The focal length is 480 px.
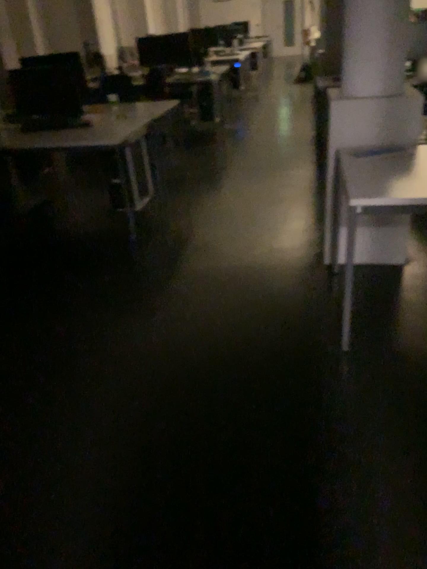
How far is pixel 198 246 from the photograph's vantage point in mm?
3383

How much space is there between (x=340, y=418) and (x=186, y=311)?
1.06 metres

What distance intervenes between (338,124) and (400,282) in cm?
93

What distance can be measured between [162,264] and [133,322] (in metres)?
0.70

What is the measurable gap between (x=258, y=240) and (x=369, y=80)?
1.27 meters

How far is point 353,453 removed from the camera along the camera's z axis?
1688 mm

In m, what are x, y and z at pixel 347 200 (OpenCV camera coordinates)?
(0.55, -0.32, 1.97)

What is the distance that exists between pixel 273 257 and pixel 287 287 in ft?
1.28

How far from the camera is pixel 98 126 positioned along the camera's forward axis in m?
3.82

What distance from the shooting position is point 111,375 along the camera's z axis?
2.19m

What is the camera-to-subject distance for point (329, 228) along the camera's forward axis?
128 inches

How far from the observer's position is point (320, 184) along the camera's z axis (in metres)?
4.26

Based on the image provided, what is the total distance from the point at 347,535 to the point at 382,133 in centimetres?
197

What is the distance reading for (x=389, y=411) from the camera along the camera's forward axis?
6.06 feet

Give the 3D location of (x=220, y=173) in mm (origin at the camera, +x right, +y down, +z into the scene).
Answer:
(77, -1062, 4855)

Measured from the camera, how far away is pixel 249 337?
2.36 m

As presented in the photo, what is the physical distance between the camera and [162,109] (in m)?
4.42

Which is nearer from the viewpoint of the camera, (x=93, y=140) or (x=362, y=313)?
(x=362, y=313)

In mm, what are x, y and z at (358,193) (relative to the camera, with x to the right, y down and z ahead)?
(581, -339, 1915)
